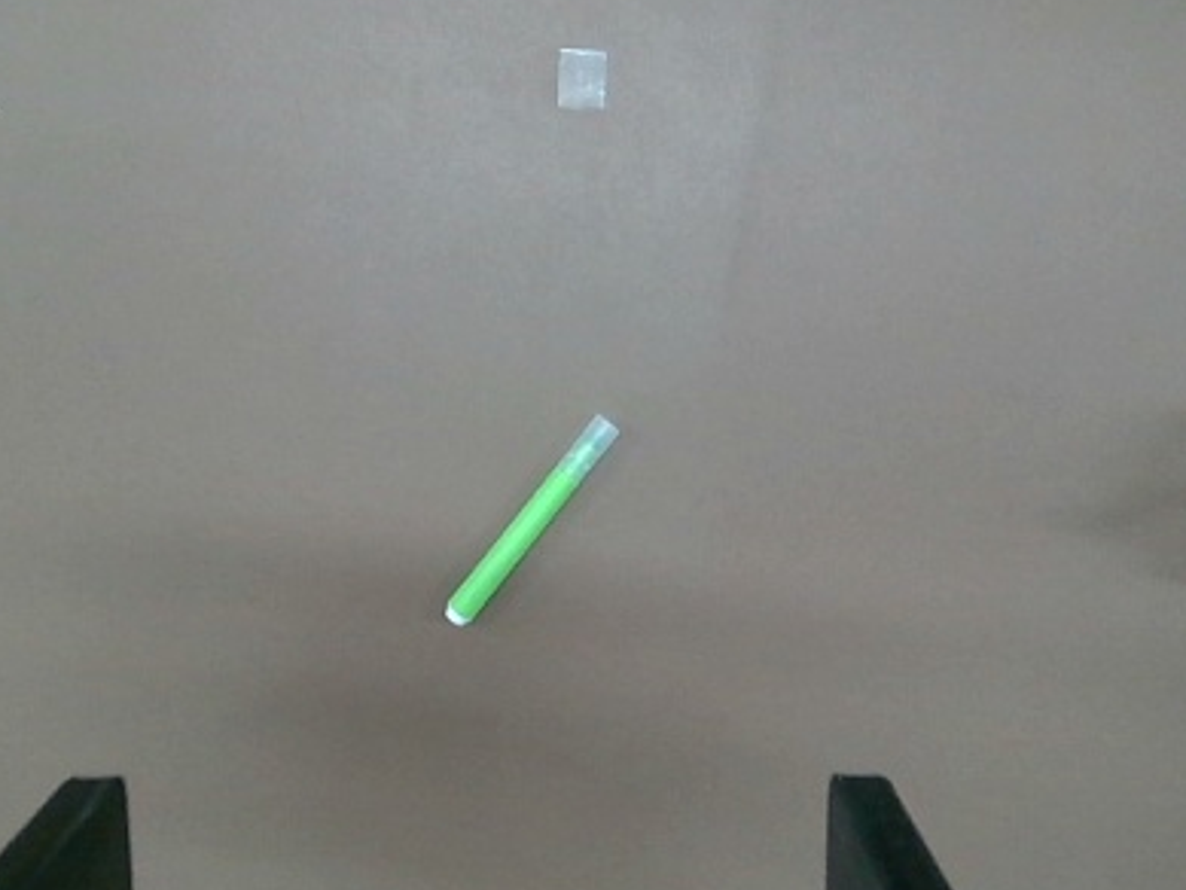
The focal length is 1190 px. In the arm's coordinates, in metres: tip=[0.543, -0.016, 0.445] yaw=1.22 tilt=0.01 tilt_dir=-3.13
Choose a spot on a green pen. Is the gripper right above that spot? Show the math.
Green pen: pixel (535, 525)
Going straight down, the gripper lands at: (541, 410)
Error right in the picture ≈ -0.005 m
Error up in the picture ≈ -0.059 m
Picture right, in the arm's axes = (cos(yaw), sin(yaw)) = (cos(1.22), sin(1.22)) = (0.344, 0.939)
Picture up, in the arm's axes = (-sin(yaw), cos(yaw)) = (-0.939, 0.344)
Move = error right · picture right + error up · picture up = -0.005 · (0.344, 0.939) + (-0.059) · (-0.939, 0.344) = (0.054, -0.025) m
Target = tip + move = (0.543, -0.016) + (0.054, -0.025) = (0.597, -0.041) m
Distance to move = √(0.054² + (-0.025)²) = 0.060 m
Lined up (within 0.02 m)? 0.060 ≥ 0.02, so no
